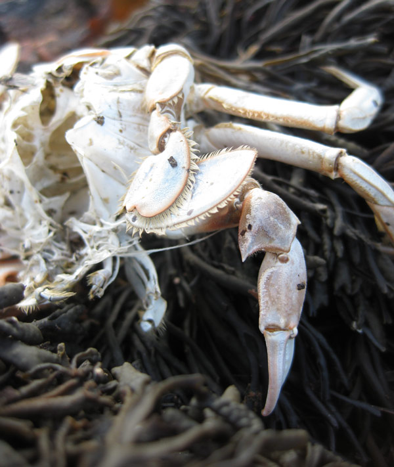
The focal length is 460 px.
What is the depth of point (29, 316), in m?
0.09
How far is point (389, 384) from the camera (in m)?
0.09
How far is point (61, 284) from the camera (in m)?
0.09
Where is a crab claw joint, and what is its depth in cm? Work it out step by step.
Location: (280, 313)
Edge pixels: (268, 414), (294, 238)
Size in the image = sqrt((294 - 268)^2 + (414 - 238)^2) = 178 px
Physical size: about 2.9 cm
Distance from the camera = focal length * physical size / size in the image = 460 * 2.9 / 178 = 7.5 cm
